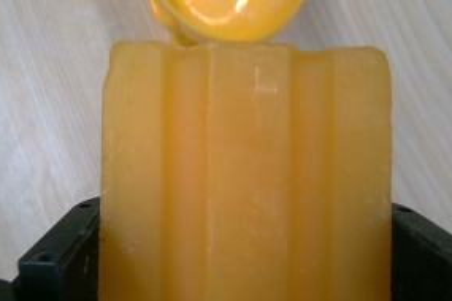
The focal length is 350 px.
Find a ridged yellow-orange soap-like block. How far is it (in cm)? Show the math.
Pixel: (245, 233)
Edges: (101, 211), (390, 213)
Size in pixels = sqrt((390 - 101)**2 + (213 - 211)**2) = 289 px
Actual size ~ 6.6 cm
Depth = focal length * actual size / size in pixels = 350 * 6.6 / 289 = 8.0 cm
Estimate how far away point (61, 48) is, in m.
0.176
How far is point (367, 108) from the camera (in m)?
0.079
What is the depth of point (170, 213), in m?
0.079
